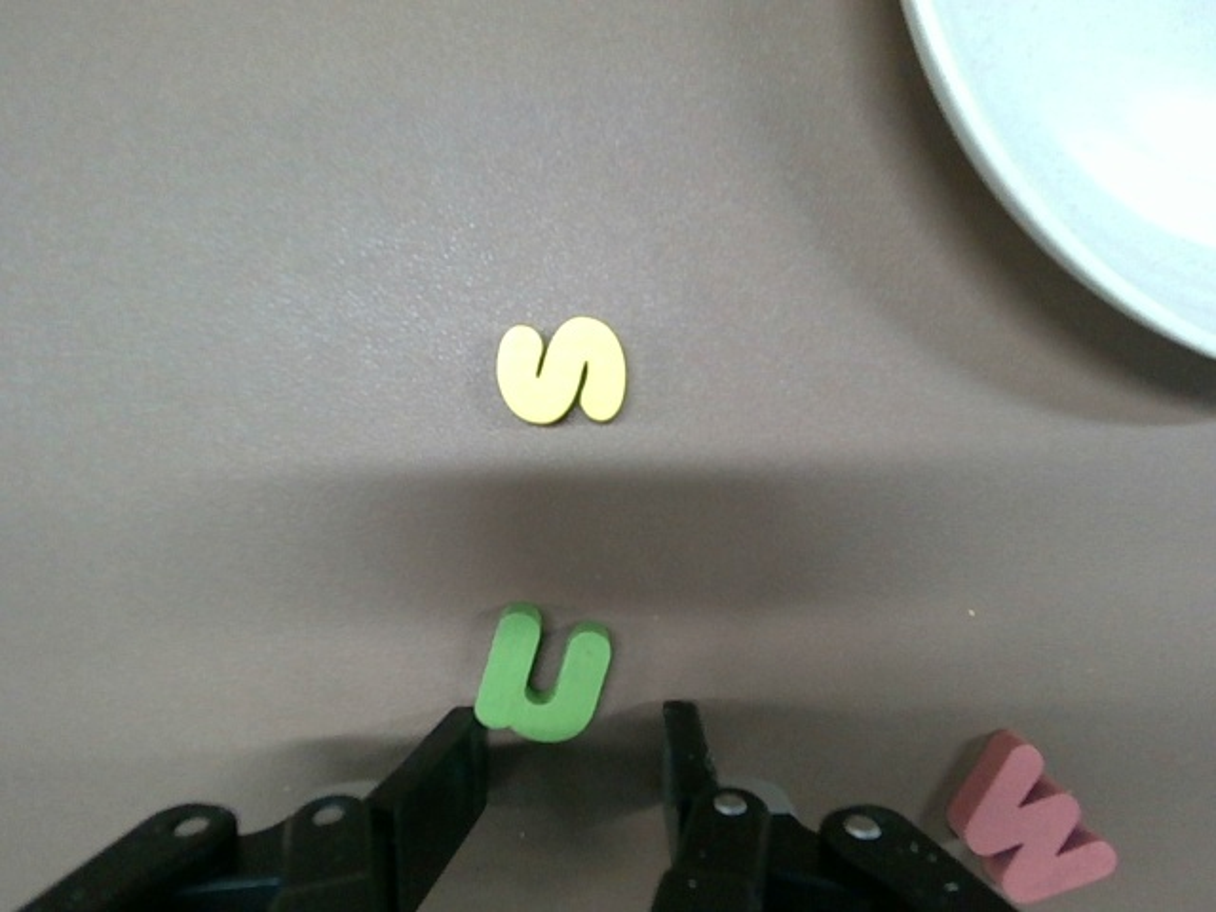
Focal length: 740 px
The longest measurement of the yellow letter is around one inch.
